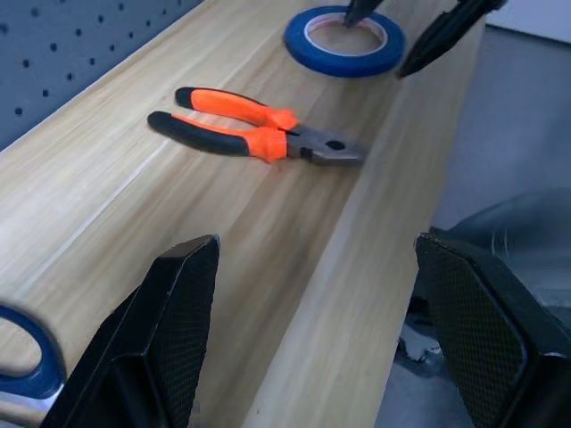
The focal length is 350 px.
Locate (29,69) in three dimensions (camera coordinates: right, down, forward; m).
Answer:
(-0.188, -0.107, 0.255)

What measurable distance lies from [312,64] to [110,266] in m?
0.235

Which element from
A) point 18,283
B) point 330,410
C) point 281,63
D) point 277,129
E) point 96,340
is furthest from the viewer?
point 281,63

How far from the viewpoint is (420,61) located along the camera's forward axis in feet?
0.856

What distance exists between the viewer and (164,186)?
23.4cm

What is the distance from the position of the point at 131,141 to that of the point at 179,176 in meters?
0.054

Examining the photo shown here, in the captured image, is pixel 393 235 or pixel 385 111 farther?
pixel 385 111

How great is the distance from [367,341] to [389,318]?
0.018 meters

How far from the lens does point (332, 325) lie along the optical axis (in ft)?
0.600

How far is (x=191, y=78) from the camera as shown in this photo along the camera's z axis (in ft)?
1.002

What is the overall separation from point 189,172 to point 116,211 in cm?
5.3

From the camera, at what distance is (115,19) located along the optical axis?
0.301 meters

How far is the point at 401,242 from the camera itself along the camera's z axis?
0.211 meters

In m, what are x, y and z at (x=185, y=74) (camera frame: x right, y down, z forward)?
(-0.088, -0.125, 0.309)

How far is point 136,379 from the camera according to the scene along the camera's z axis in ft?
0.201

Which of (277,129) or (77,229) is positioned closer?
(77,229)

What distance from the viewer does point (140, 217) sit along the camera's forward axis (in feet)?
0.720

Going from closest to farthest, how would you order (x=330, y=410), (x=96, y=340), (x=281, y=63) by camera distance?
(x=96, y=340)
(x=330, y=410)
(x=281, y=63)

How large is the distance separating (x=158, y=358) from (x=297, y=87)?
274mm

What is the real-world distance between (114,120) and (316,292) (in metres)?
0.205

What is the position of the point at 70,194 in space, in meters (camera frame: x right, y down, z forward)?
(-0.141, -0.014, 0.229)

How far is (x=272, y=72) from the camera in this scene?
312 mm

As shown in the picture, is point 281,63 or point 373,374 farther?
point 281,63
